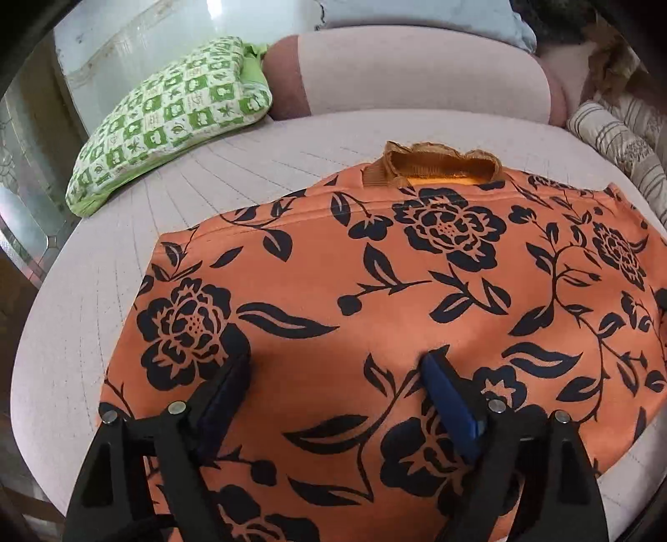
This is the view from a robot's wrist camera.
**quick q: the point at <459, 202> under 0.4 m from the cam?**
yes

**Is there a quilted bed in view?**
yes

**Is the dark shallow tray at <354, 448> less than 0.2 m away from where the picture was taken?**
not in the image

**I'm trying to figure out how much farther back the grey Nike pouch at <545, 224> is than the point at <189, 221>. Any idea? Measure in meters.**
not visible

